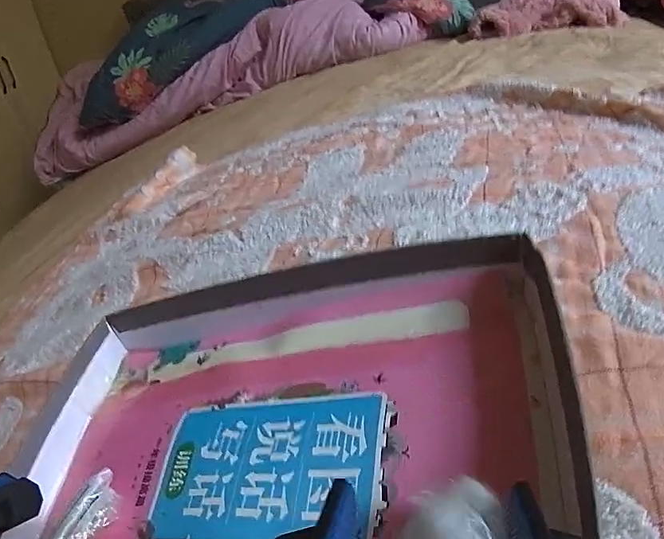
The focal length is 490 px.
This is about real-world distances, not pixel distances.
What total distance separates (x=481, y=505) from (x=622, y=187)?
0.304m

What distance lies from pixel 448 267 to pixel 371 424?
103 mm

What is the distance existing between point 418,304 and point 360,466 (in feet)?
0.357

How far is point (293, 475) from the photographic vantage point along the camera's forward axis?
20.7cm

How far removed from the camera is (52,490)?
25.5 cm

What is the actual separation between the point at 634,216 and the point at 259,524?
304 millimetres

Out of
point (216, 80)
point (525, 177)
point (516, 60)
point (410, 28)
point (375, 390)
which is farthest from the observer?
point (216, 80)

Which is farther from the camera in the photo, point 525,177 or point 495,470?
point 525,177

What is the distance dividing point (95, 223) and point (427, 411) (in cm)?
74.3

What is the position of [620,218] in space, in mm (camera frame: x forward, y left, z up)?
(297, -195, 44)

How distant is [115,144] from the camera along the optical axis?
145.1cm

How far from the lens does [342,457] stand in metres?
0.207

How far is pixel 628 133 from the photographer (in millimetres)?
428

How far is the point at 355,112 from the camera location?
0.750 m

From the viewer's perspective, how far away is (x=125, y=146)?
4.779ft

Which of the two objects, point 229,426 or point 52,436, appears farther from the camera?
point 52,436

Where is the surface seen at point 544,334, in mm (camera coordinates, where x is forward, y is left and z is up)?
(205, -96, -28)

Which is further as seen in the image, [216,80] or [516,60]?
[216,80]

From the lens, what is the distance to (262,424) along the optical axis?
23.9cm

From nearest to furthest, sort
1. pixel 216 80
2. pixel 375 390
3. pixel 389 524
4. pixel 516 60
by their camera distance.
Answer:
pixel 389 524, pixel 375 390, pixel 516 60, pixel 216 80

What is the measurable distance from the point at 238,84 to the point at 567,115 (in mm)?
1126

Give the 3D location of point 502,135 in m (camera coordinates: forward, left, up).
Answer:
(0.492, -0.174, 0.150)

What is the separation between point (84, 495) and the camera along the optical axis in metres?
0.216
